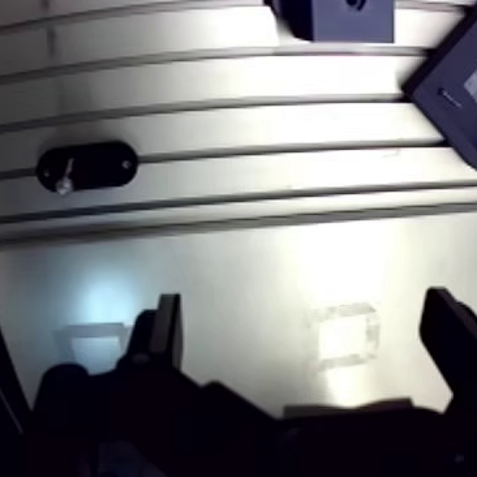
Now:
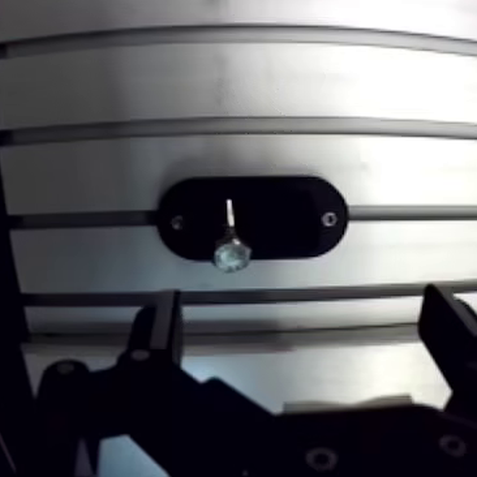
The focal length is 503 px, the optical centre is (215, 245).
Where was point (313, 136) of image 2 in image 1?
[114, 119]
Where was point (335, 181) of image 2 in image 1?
[131, 142]
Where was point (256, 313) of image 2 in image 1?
[98, 220]
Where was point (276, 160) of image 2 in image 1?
[97, 134]
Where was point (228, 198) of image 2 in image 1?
[71, 158]
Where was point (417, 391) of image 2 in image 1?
[207, 266]
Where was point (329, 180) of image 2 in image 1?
[126, 142]
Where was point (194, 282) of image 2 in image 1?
[62, 204]
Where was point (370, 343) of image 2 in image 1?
[166, 234]
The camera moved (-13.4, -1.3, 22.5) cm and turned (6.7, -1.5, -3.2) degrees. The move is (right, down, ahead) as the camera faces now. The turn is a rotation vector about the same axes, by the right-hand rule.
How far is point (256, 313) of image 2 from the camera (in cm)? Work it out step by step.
Same point in image 1: (98, 220)
Lens distortion: small
Without the rotation = (98, 220) rotated by (-6.7, 1.5, 3.2) degrees = (112, 273)
Parallax in x = 112 − 256 = -144 px
Pixels from centre = 112 − 215 = -103 px
Depth = (focal length × move right − pixels from centre × move ahead) ÷ parallax = (503 × (-13.4) − (-103) × 22.5) ÷ (-144) = (-6740.2 − (-2317.5)) ÷ (-144) = -4422.7 ÷ (-144) = 30.7 cm
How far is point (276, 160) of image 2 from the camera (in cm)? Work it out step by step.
Same point in image 1: (97, 134)
Lens distortion: too large to triangulate
Depth by eye ≈ 26.9 cm
